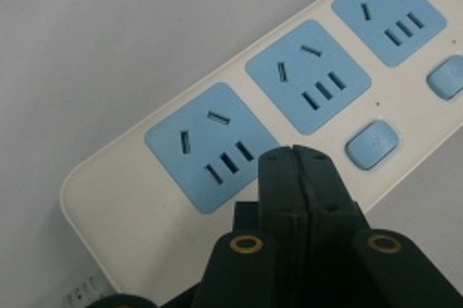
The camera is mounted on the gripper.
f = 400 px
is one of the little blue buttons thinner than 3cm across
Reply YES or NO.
YES.
